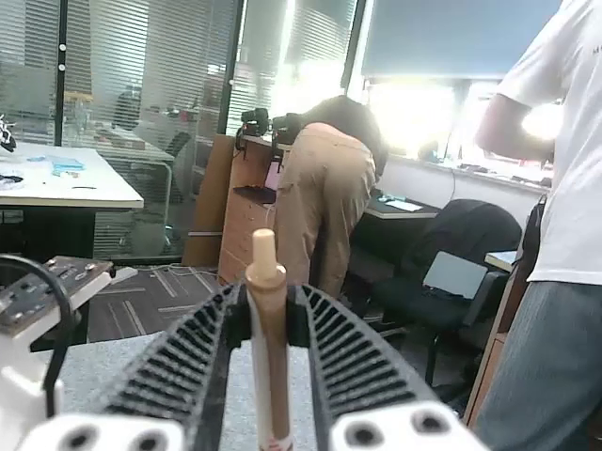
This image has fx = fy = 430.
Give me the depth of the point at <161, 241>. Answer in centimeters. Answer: It's roughly 233.2 centimeters from the lens.
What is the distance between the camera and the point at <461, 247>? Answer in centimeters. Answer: Looks like 172.3 centimeters.
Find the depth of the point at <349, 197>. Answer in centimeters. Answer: That's 162.5 centimeters.
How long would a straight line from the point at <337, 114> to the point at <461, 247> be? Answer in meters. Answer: Around 0.728 meters, point to point.
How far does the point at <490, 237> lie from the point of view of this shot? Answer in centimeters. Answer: Approximately 168.3 centimeters.
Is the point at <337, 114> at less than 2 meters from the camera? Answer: Yes.
